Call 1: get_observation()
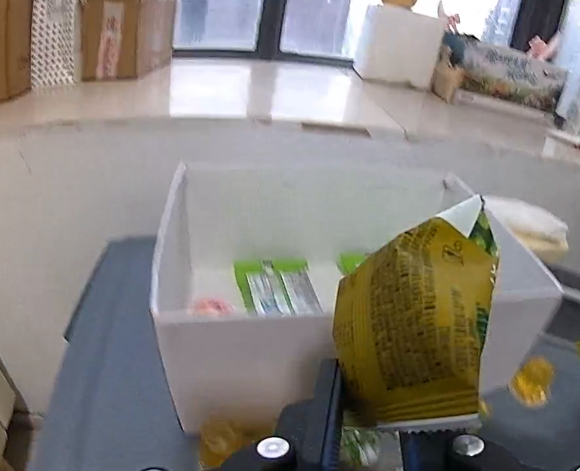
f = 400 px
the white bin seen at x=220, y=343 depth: 216 mm
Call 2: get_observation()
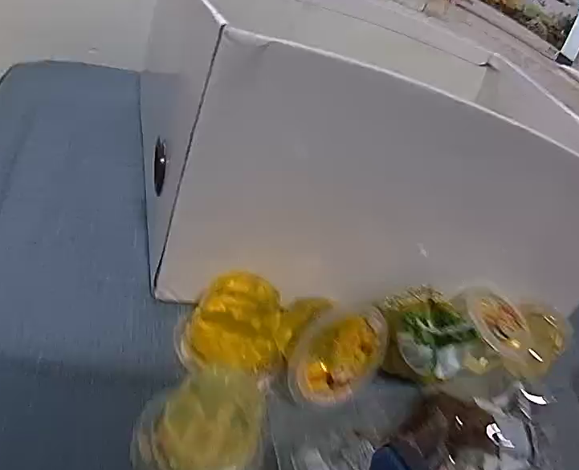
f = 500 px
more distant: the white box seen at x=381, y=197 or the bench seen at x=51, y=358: the white box
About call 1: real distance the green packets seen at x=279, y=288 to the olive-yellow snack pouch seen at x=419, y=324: 316 mm
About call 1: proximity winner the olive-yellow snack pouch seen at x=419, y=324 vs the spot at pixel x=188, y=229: the olive-yellow snack pouch seen at x=419, y=324
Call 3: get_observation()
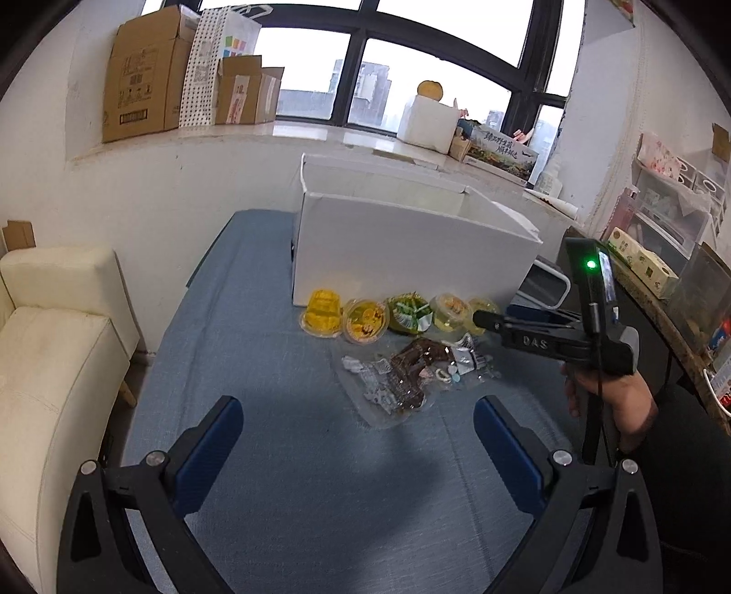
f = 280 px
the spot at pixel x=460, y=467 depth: 186 mm
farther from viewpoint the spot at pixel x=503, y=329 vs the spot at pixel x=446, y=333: the spot at pixel x=446, y=333
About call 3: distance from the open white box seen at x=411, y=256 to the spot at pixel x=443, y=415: 150 mm
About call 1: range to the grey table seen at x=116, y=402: 280 mm
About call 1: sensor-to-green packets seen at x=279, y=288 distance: 393 mm
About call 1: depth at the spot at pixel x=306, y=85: 710 mm
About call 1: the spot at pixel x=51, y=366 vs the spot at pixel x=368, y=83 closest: the spot at pixel x=51, y=366
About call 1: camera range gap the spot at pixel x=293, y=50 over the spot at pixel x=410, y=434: 896 mm
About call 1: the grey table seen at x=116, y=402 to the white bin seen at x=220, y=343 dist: 140 mm
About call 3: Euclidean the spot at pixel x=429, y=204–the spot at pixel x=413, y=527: 450 mm
